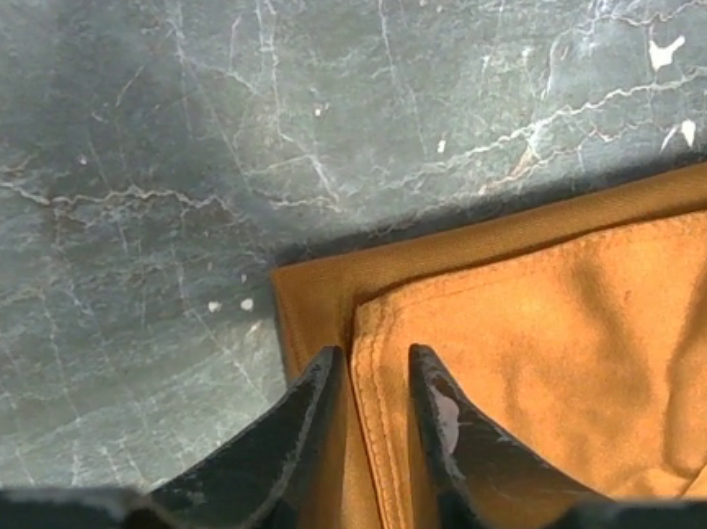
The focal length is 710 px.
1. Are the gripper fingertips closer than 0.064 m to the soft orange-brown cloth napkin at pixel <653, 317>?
no
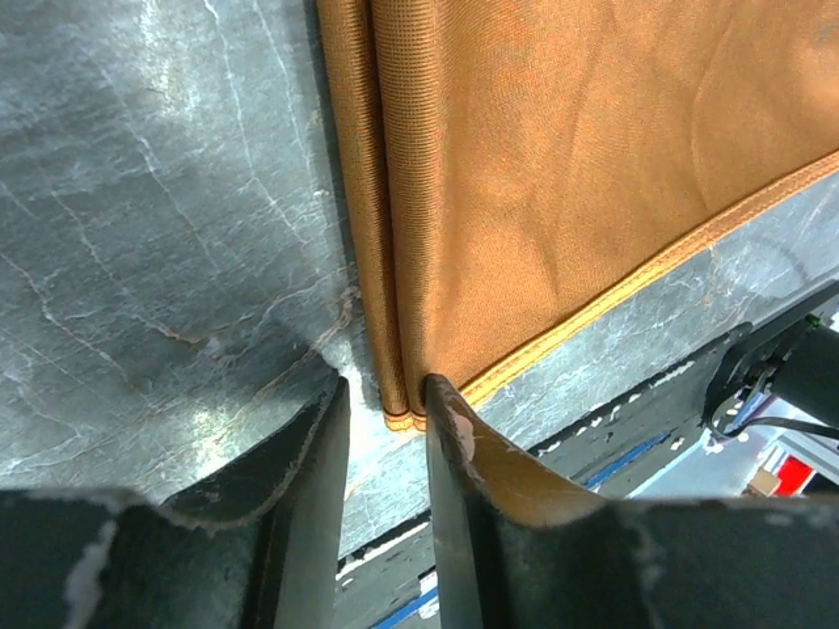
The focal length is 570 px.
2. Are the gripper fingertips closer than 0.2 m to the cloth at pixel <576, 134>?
yes
